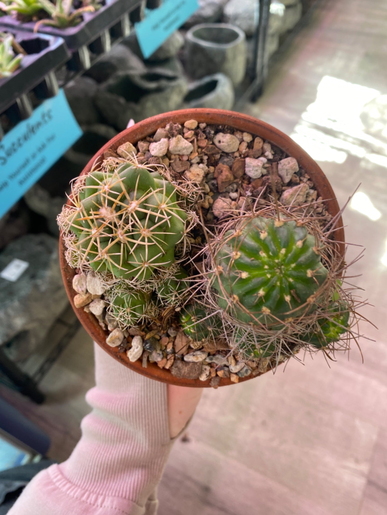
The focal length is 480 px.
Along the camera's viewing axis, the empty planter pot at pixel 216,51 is 91.7 centimetres out.
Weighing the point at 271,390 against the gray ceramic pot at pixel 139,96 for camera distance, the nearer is the point at 271,390.
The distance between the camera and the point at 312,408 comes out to 73.9 centimetres.
